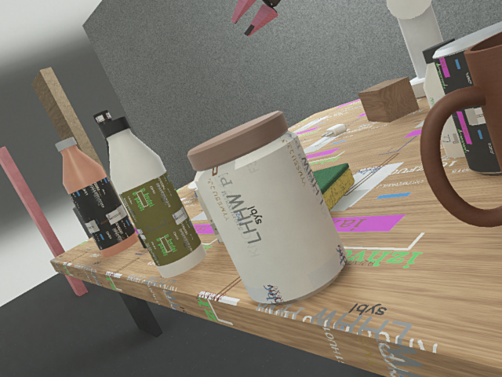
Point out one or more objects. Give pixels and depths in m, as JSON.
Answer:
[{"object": "charger", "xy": [335, 130], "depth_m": 0.813}, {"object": "jar", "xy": [269, 210], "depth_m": 0.259}]

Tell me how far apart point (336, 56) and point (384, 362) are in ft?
9.823

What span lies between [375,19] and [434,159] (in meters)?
2.782

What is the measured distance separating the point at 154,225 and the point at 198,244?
0.182ft

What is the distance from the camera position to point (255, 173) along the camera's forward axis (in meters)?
0.254

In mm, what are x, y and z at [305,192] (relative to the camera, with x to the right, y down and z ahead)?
(36, 2, 269)

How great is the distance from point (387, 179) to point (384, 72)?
258.8 cm

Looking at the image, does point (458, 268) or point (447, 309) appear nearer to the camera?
point (447, 309)

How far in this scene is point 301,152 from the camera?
276mm

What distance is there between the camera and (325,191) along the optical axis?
42.1 cm

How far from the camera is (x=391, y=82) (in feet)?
2.387

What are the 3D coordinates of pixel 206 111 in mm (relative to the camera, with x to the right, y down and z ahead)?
(-456, -786, 4203)

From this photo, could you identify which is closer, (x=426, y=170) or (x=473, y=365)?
(x=473, y=365)

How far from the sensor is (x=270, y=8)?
3.007 ft

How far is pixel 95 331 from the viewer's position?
7.896 feet

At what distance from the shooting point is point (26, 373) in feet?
7.386

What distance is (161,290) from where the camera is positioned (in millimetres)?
432

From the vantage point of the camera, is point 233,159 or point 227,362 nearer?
point 233,159
